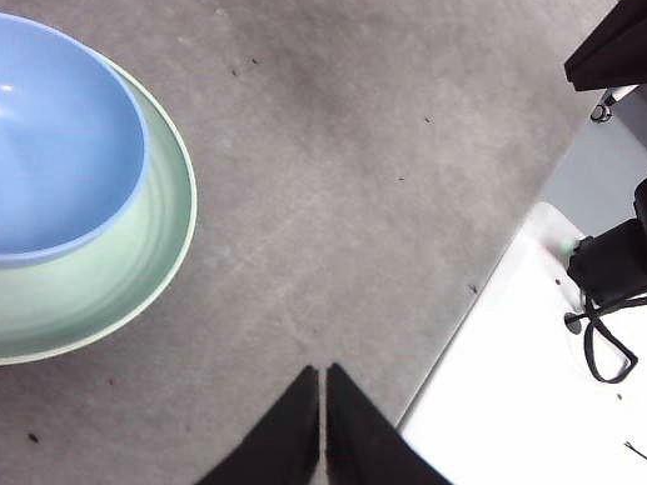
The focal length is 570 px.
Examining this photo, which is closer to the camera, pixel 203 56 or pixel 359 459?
pixel 359 459

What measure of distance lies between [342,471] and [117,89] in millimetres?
244

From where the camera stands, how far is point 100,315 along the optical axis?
27.6cm

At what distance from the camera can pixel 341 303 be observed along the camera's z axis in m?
0.387

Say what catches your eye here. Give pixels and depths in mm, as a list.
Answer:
- white base plate [566, 421]: 438 mm

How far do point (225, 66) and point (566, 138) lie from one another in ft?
1.257

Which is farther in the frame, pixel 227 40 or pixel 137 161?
pixel 227 40

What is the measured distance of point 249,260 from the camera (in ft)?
1.202

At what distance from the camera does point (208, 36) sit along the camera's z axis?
1.395 ft

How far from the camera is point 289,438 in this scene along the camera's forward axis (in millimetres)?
89

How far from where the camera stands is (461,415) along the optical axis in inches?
15.53

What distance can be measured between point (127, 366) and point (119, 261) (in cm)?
5.8

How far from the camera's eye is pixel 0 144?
0.937 feet

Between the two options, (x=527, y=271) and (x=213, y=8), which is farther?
(x=527, y=271)

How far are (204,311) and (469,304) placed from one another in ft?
0.697

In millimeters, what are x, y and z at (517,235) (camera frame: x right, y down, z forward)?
(171, -6, 503)

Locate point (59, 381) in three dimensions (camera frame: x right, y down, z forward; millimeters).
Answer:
(-133, 70, 287)

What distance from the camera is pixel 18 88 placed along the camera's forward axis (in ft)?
0.932
